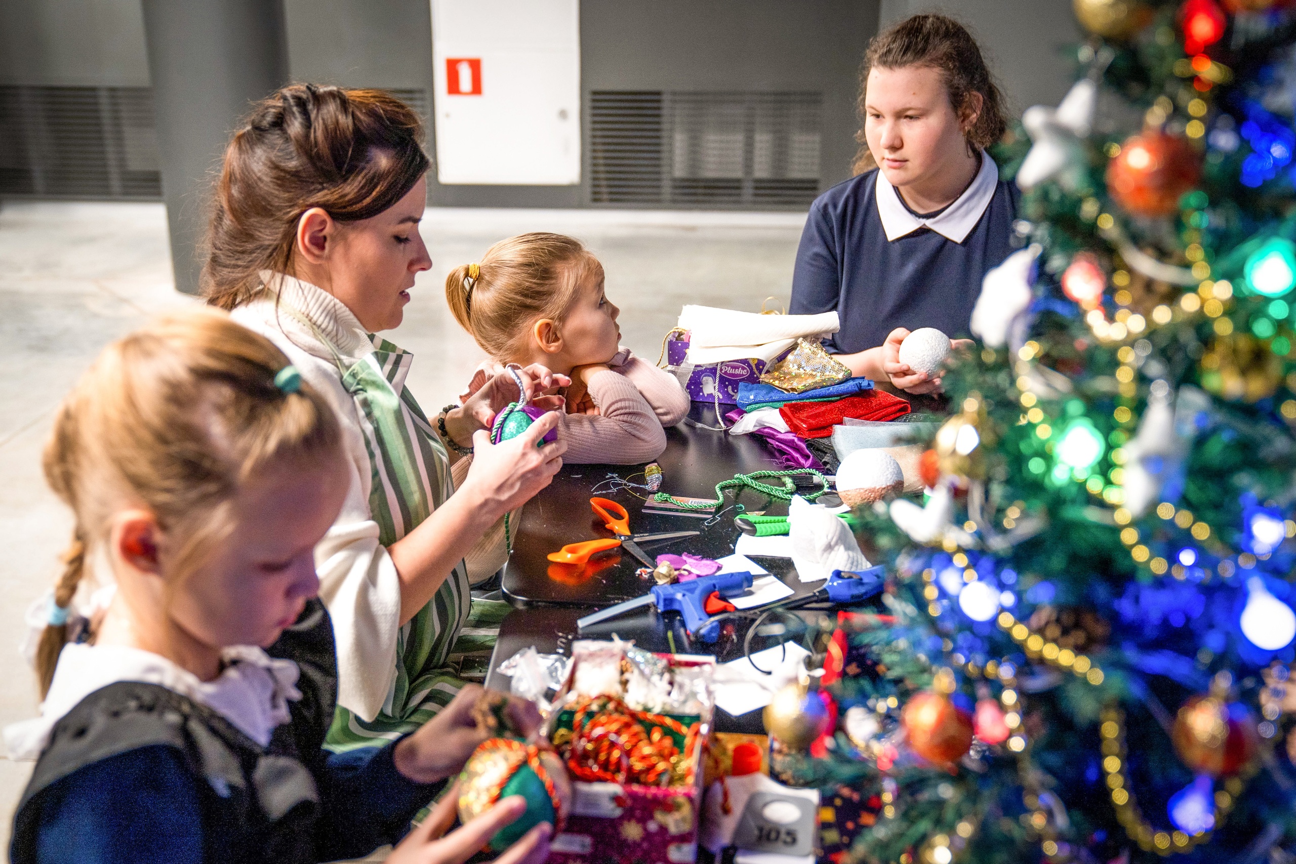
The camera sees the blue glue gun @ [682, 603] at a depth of 169 cm.
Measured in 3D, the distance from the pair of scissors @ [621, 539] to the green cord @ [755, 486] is 25 cm.
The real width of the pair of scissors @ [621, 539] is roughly 6 cm.
